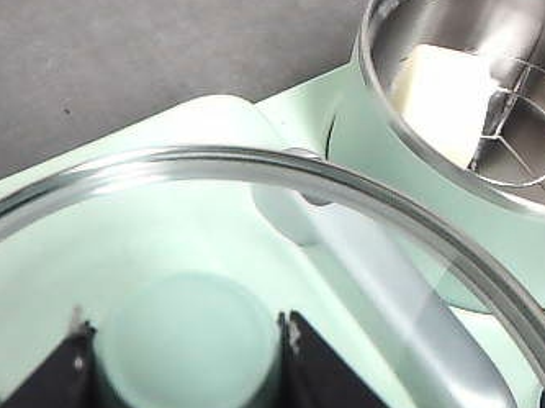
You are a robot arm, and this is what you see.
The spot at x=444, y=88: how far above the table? around 113 mm
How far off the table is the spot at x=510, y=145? around 64 mm
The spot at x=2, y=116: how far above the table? around 0 mm
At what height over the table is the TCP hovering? around 251 mm
